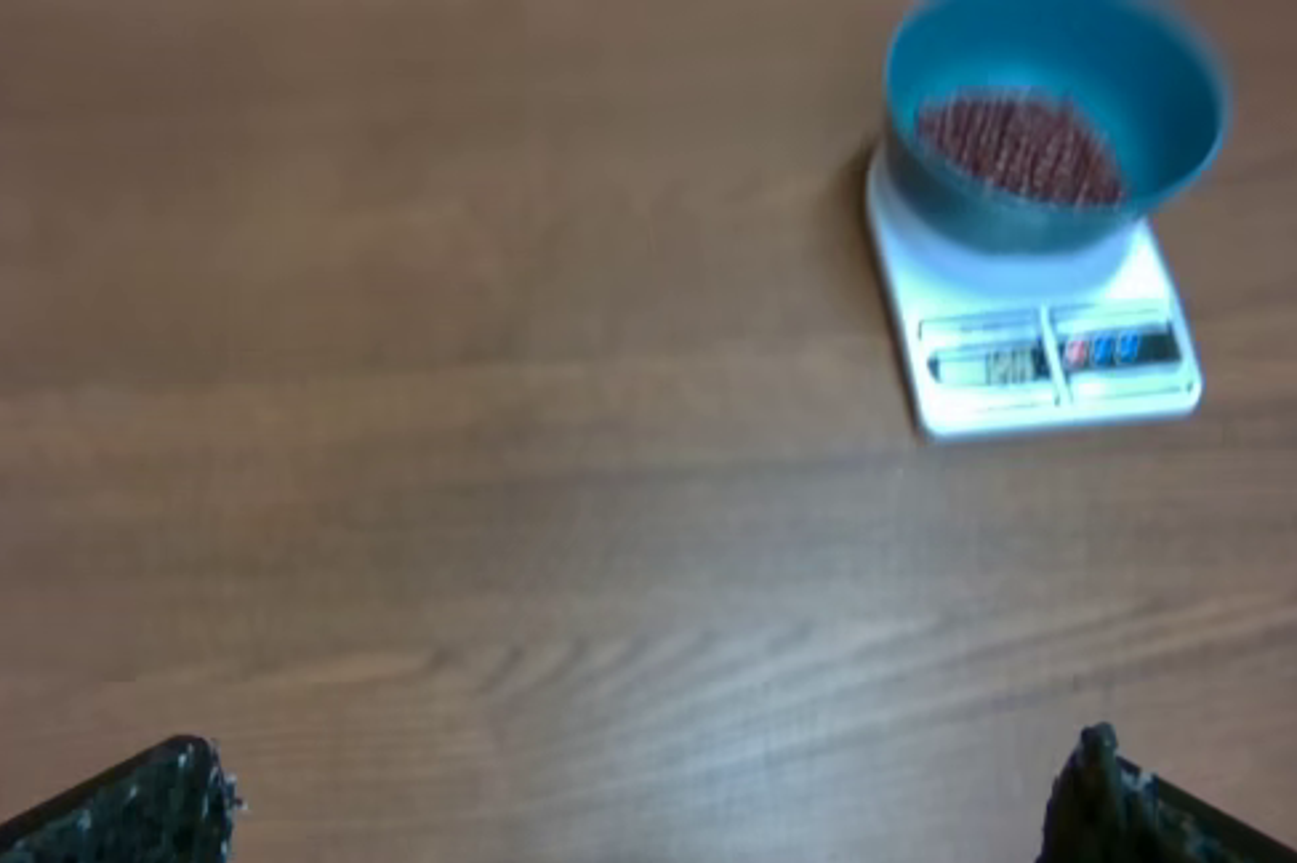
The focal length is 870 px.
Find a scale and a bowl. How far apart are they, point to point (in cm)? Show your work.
Scale: pixel (1047, 336), depth ≈ 46.8 cm
Bowl: pixel (1101, 54), depth ≈ 47.7 cm
Gap in the image plane ≈ 16.3 cm
Depth gap = 47.7 - 46.8 = 0.9 cm
Total distance = sqrt(gap in the image plane^2 + depth gap^2) = sqrt(16.3^2 + 0.9^2) = 16.3 cm
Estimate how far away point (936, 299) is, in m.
0.475
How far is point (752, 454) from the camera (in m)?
0.465
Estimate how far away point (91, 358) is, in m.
0.499
